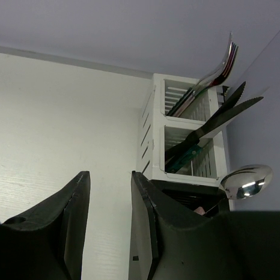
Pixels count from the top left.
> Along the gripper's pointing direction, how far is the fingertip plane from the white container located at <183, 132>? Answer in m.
~0.167 meters
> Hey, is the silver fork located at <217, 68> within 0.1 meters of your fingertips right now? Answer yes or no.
No
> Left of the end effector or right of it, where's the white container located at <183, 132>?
Right
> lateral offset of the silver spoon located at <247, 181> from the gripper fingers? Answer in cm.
Right: 16.7 centimeters
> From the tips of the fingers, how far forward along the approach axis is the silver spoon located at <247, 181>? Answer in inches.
~2.8 inches
